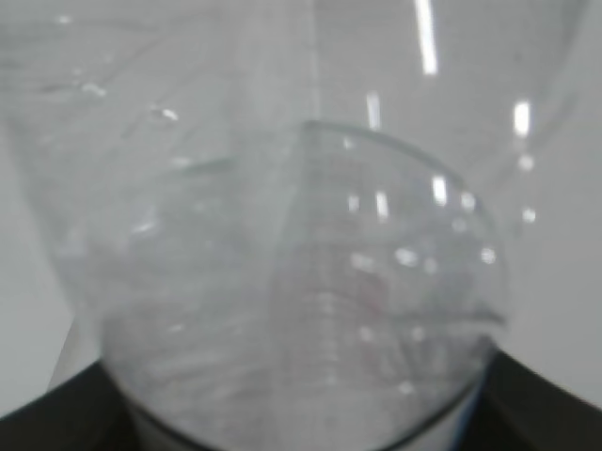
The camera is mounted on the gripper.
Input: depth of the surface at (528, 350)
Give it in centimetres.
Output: 33.1 cm
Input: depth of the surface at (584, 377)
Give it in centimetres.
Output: 32.1 cm
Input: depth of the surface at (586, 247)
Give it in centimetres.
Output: 34.4 cm
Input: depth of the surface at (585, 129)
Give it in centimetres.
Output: 36.9 cm
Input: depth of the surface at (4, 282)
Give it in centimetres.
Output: 37.9 cm
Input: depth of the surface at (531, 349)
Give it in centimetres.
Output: 33.0 cm
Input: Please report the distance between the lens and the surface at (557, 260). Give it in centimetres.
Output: 34.3 cm
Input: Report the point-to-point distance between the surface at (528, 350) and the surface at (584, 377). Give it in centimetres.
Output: 3.9 cm
